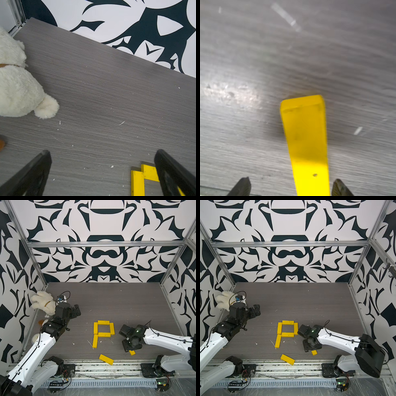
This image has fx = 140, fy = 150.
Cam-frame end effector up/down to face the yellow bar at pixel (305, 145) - up
